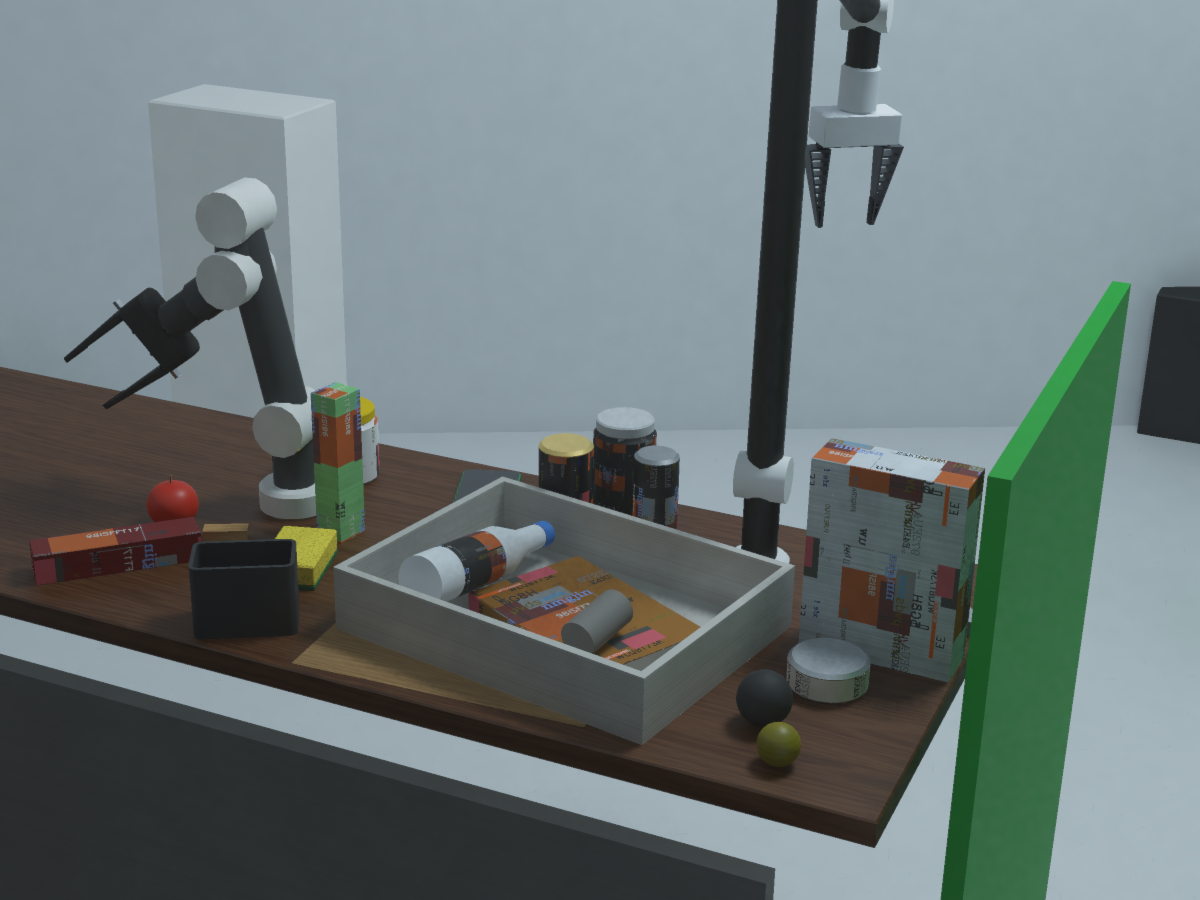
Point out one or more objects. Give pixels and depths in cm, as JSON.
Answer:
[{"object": "box", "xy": [891, 555], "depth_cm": 187.2}, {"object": "block", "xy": [225, 532], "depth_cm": 216.8}]

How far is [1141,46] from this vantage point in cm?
431.5

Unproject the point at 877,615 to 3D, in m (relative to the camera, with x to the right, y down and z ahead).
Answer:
(0.292, 0.174, 1.904)

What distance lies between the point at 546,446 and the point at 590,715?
0.441 metres

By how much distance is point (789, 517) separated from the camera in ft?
13.609

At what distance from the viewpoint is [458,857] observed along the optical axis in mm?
1396

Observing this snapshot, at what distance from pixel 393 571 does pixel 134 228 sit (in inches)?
100.00

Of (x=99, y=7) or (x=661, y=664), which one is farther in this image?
(x=99, y=7)

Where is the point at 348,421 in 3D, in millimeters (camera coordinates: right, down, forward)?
(-296, -33, 2128)

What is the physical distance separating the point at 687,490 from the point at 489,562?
2.309m

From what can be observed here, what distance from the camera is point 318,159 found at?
346.6cm

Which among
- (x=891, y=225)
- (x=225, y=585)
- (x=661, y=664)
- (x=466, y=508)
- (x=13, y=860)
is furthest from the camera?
(x=891, y=225)

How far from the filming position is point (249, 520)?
87.70 inches

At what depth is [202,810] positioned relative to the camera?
4.912 feet

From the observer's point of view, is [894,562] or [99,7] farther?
[99,7]

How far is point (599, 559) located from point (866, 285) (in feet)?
8.307

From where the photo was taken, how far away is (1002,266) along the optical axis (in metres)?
4.508

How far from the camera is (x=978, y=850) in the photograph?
1675 mm
